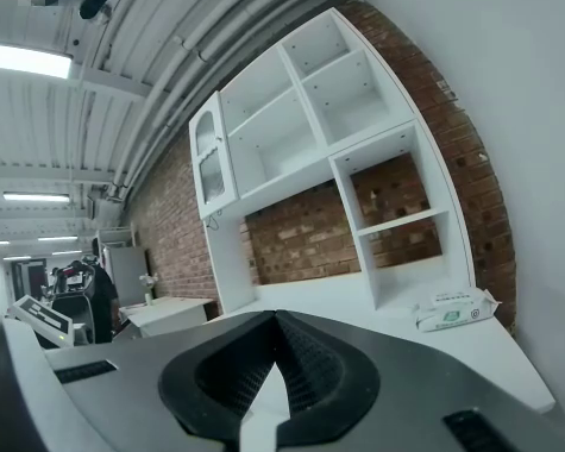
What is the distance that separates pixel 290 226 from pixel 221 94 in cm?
80.5

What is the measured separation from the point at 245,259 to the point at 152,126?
1.626 m

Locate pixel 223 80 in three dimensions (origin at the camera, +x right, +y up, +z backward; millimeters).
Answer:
(-510, 1247, -1236)

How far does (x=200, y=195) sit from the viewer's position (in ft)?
2.846

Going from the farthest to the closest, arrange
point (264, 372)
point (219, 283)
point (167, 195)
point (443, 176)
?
point (167, 195) > point (219, 283) > point (443, 176) > point (264, 372)

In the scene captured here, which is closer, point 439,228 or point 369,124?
point 439,228

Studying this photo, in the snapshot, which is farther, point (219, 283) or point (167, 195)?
point (167, 195)

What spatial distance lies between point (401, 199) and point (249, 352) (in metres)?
0.786

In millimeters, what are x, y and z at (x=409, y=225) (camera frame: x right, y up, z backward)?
(516, 0, -641)

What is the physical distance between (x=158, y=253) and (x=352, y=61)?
2441 mm

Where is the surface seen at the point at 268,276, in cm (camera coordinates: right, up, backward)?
(-8.4, -29.9, -103.9)

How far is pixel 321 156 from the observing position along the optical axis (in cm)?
53.0

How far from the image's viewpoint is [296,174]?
0.607 metres

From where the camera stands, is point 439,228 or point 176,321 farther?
point 176,321

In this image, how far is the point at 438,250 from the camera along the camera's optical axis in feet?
1.900

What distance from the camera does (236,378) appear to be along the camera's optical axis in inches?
2.72

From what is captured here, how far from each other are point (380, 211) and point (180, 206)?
163.9cm

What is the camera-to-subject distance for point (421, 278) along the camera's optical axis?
0.543 meters

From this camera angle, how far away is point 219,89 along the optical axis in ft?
4.132

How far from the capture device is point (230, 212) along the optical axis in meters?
0.876

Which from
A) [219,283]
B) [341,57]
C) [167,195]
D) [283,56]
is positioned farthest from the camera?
[167,195]

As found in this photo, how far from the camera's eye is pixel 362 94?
0.640m

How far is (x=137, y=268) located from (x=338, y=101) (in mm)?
2758
